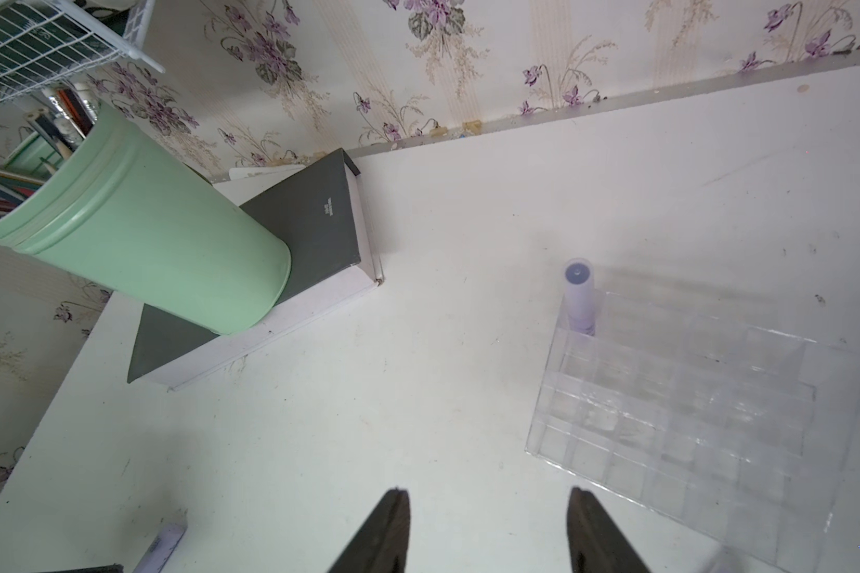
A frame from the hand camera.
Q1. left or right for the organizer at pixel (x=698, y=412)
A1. right

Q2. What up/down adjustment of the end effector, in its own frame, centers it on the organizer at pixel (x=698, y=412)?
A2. down by 3.0 in

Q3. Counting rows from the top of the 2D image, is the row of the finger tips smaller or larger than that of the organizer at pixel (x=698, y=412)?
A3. larger

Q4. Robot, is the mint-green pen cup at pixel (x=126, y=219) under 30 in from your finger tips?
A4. yes

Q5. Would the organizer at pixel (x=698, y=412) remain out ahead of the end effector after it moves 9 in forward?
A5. no

